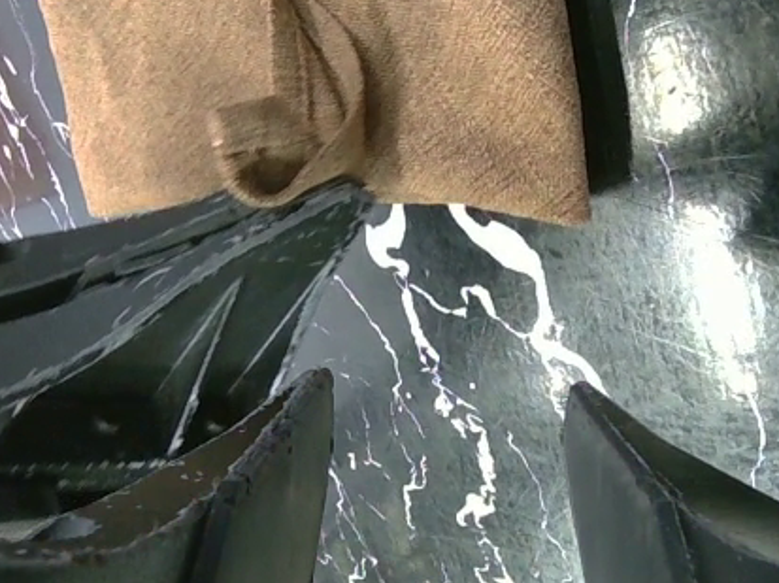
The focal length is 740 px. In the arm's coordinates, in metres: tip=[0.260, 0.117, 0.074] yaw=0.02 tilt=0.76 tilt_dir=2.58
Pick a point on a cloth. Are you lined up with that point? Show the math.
Cloth: at (283, 14)
Going straight down, the gripper lands at: (592, 282)
Error right in the image ≈ -0.090 m
Error up in the image ≈ 0.062 m
Image right, in the arm's axes = (cos(yaw), sin(yaw)) = (cos(0.02), sin(0.02)) = (1.000, 0.020)
Image up, in the arm's axes = (-sin(yaw), cos(yaw)) = (-0.020, 1.000)
Move = error right × image right + error up × image up = -0.090 × (1.000, 0.020) + 0.062 × (-0.020, 1.000) = (-0.091, 0.060) m
New position = tip + move = (0.260, 0.117) + (-0.091, 0.060) = (0.169, 0.177) m
Length of the move = √((-0.091)² + 0.060²) = 0.109 m
Lined up (within 0.02 m)? 0.109 ≥ 0.02, so no
